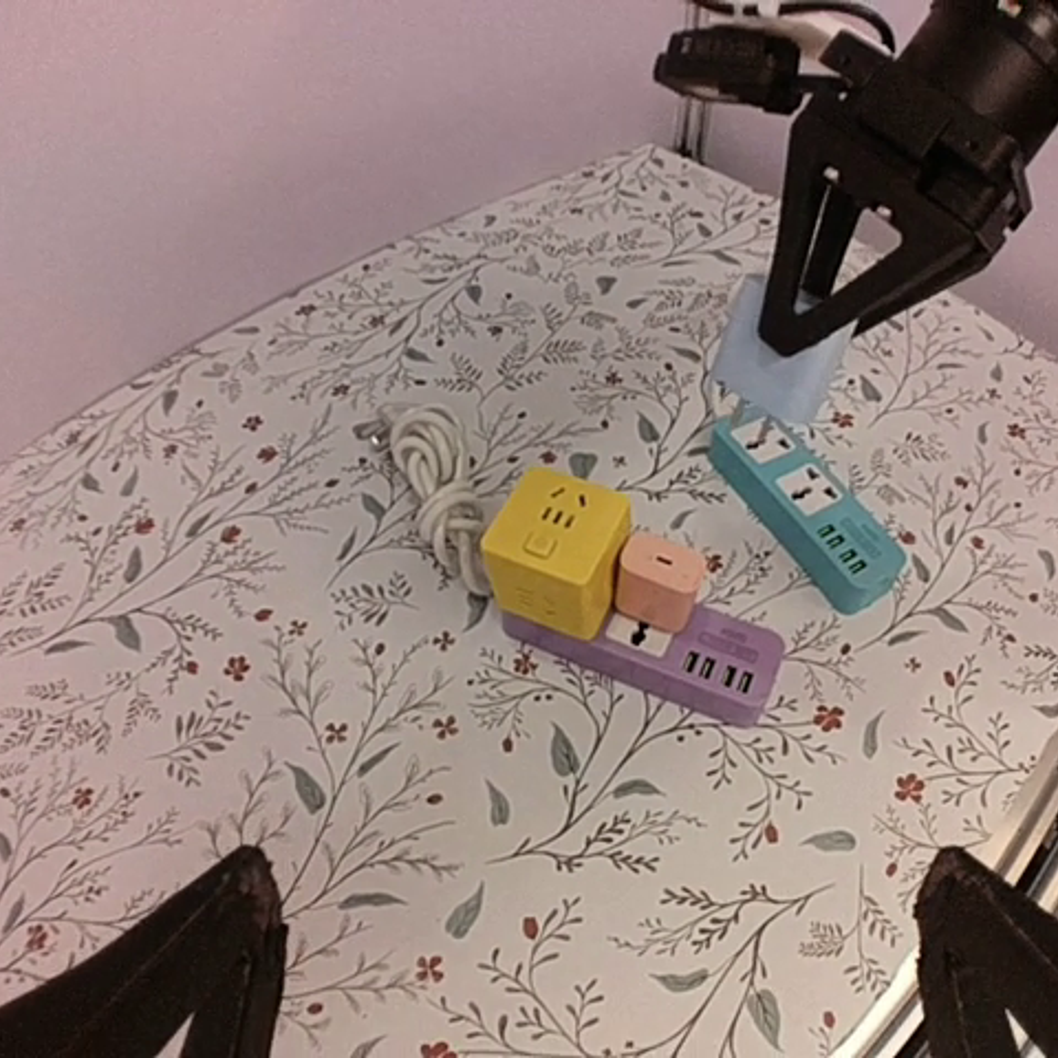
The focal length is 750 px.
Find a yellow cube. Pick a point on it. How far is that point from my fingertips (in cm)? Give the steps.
Where the fingertips would meet: at (599, 905), depth ≈ 9.3 cm
Yellow cube: at (556, 534), depth ≈ 36.8 cm
Forward = object depth - fingertip depth = 36.8 - 9.3 = 27.5 cm
Right of the fingertips ≈ -2.0 cm
Down from the fingertips ≈ -4.4 cm
Straight-line distance = √(forward² + right² + down²) = √(27.5² + (-2.0)² + (-4.4)²) = 27.9 cm
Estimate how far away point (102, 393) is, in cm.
55.4
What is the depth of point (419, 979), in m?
0.311
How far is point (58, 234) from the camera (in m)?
0.445
